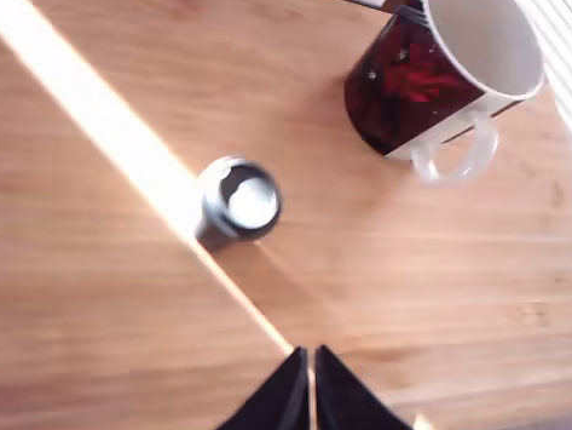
> what depth is the surface at [546, 354] at
A. 5 centimetres
B. 34 centimetres
C. 18 centimetres
D. 9 centimetres
B. 34 centimetres
> From where the camera is, is the surface at [321, 162] the more distant one compared to the surface at [98, 114]?
A. Yes
B. No
A. Yes
> Which sits in front relative to the camera, the surface at [295, 264] or the surface at [279, 22]?
A. the surface at [295, 264]
B. the surface at [279, 22]
A. the surface at [295, 264]
> How far from the camera would you say the surface at [51, 244] is?
A. 34 centimetres
B. 23 centimetres
C. 48 centimetres
B. 23 centimetres
> What's the depth of the surface at [68, 274] in this frame?
A. 5 centimetres
B. 23 centimetres
C. 11 centimetres
D. 49 centimetres
B. 23 centimetres
